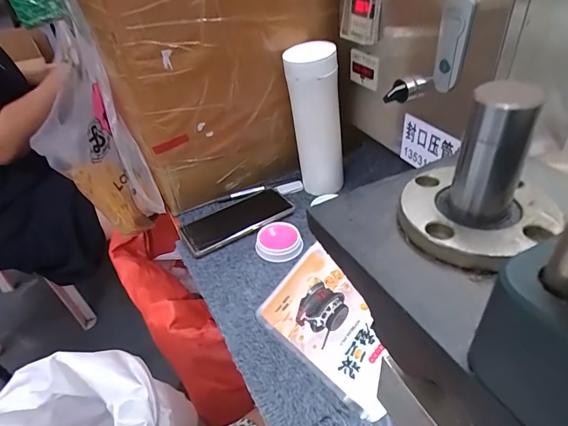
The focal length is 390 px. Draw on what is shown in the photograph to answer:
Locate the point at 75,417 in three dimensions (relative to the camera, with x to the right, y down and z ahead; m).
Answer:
(-0.401, 0.392, 0.732)

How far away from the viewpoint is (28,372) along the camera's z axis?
2.073 ft

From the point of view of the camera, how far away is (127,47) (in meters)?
0.429

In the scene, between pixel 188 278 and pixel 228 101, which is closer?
pixel 228 101

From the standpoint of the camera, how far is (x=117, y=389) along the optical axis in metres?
0.584

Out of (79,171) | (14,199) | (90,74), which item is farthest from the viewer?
(14,199)

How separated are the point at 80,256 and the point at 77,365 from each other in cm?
45.3

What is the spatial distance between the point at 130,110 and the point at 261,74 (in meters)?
0.182

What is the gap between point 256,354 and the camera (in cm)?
40.7

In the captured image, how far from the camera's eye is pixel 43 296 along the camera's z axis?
4.612ft

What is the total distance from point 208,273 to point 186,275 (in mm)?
429

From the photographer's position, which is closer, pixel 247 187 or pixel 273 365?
pixel 273 365

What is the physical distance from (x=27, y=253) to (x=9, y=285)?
532mm

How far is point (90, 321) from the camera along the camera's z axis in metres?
1.283

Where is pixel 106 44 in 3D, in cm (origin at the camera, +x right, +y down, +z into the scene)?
(-19.9, -18.9, 43.0)

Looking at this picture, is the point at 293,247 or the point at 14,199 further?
the point at 14,199

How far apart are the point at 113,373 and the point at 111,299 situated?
2.370 feet

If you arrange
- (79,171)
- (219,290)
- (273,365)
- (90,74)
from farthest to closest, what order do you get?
(79,171) > (90,74) > (219,290) > (273,365)

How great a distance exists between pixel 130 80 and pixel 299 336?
1.177 ft

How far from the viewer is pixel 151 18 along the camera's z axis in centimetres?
39.7

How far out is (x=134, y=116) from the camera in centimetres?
51.1

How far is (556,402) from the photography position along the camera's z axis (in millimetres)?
86
